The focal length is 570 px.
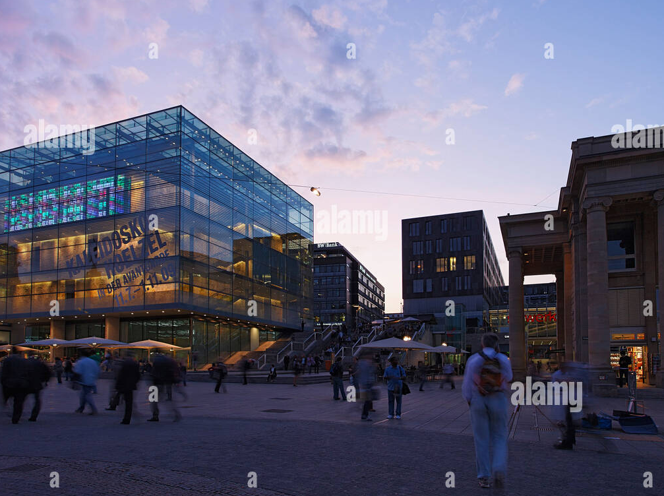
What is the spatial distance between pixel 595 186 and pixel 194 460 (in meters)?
23.4

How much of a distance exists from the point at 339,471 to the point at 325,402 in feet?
45.4

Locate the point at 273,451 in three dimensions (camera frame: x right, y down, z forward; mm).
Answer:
(-991, 3484, 9724)

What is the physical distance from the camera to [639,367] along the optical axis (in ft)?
95.4

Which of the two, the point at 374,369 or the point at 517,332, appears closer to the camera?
the point at 374,369

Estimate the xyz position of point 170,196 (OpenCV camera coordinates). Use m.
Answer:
(-13.28, -4.20, 47.27)

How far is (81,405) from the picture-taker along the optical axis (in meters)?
16.6

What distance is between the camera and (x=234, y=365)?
154 ft

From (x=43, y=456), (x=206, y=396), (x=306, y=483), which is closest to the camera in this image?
(x=306, y=483)

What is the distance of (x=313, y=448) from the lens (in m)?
10.1

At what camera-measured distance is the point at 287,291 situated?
213ft

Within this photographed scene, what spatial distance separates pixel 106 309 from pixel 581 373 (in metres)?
45.5

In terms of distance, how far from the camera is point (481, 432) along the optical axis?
706cm

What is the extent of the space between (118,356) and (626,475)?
44.9 metres

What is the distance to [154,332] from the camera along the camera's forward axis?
168 feet

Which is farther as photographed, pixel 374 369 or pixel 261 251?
pixel 261 251

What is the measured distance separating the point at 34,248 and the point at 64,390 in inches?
1102

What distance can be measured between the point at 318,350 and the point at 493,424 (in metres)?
46.7

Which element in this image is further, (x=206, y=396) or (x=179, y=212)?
(x=179, y=212)

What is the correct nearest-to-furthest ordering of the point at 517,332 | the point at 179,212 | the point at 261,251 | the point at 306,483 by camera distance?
the point at 306,483
the point at 517,332
the point at 179,212
the point at 261,251

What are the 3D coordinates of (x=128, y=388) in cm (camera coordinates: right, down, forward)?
(-501, 346, 1418)

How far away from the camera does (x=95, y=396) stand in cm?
2427

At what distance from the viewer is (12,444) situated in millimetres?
10751
